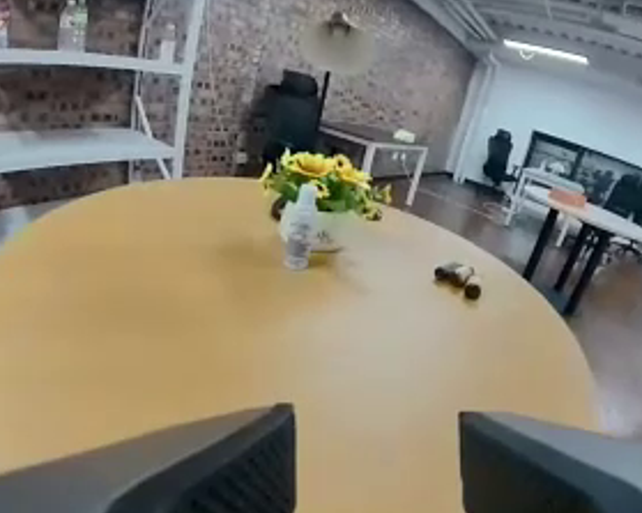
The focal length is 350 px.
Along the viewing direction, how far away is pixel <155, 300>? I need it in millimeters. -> The distance from the camera to pixel <155, 300> is 447mm.
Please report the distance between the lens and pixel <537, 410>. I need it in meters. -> Seen from the camera, pixel <537, 410> lies at a depth of 0.367m.
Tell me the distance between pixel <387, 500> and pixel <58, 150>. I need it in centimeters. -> In the real scene, pixel <387, 500> and pixel <58, 150> are separated by 180.0cm, point to point.
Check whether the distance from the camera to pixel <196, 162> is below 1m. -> no
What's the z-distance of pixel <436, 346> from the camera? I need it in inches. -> In camera coordinates, pixel <436, 346> has a depth of 18.3in.
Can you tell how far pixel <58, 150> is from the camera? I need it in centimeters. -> From the lens, pixel <58, 150> is about 137.4cm away.
